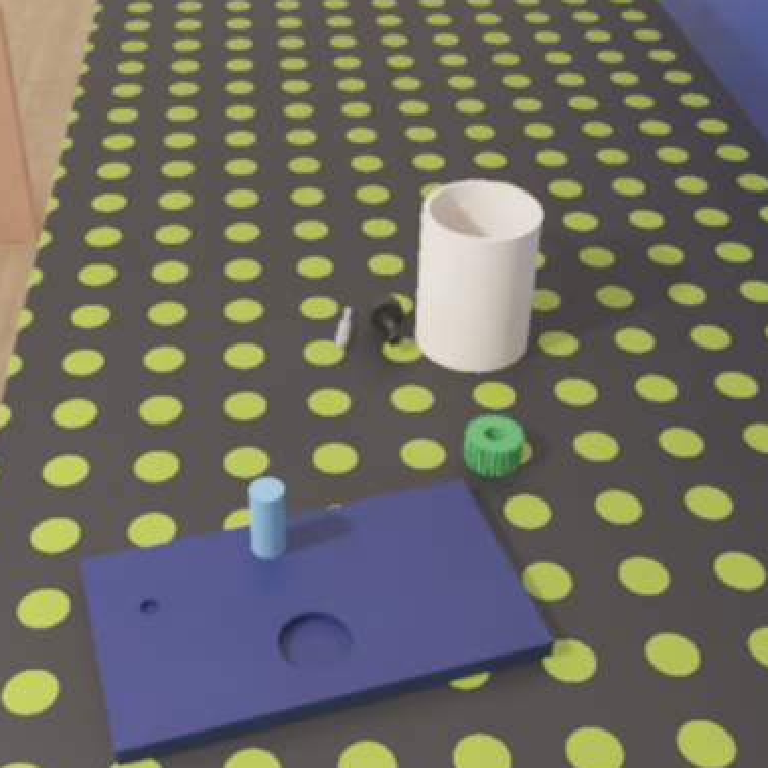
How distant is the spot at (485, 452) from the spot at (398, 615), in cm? 12.9 centimetres
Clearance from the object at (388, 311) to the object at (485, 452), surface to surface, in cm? 9.5 centimetres
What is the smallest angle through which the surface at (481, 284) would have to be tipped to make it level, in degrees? 90°
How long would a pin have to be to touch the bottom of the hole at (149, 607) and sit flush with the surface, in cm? 0.4 centimetres
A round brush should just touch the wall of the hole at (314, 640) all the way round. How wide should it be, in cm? 3.6 centimetres
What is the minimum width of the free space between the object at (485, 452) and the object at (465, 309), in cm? 6.7 centimetres
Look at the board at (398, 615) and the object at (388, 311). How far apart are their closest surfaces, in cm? 13.4 centimetres
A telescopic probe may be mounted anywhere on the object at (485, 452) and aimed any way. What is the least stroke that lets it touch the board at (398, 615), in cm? 2.0 centimetres
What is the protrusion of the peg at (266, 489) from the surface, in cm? 4.1 centimetres
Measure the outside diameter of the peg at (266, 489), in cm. 1.7 centimetres
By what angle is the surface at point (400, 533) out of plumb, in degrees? 90°
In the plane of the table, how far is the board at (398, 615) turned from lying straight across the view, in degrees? 19°
